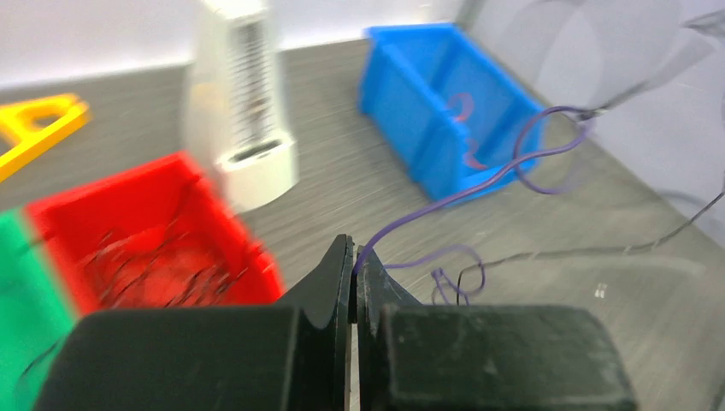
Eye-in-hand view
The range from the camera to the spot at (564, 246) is 48.7 centimeters.
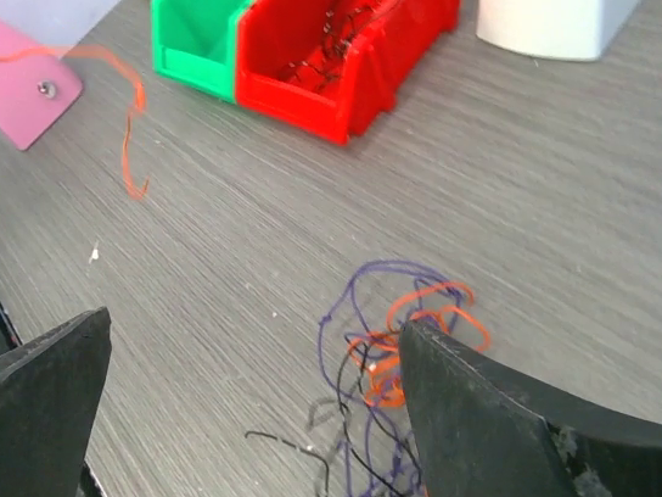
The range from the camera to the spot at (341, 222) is 39.1 centimeters.
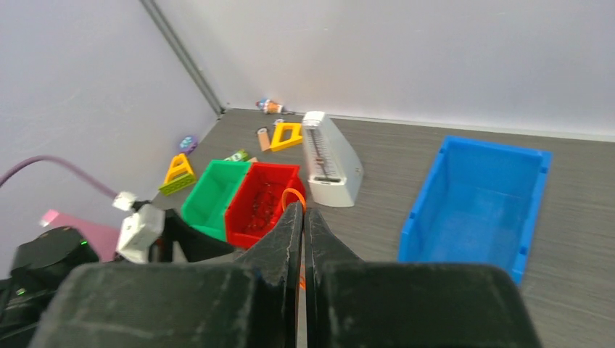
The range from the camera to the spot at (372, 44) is 65.1 centimeters.
